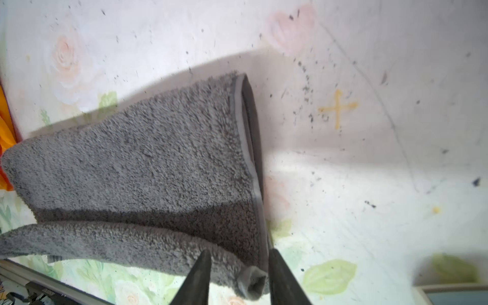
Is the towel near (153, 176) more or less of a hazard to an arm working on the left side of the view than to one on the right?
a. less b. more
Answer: b.
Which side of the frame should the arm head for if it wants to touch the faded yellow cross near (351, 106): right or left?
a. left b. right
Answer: b.
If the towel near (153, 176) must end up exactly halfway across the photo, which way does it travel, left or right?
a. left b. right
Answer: b.
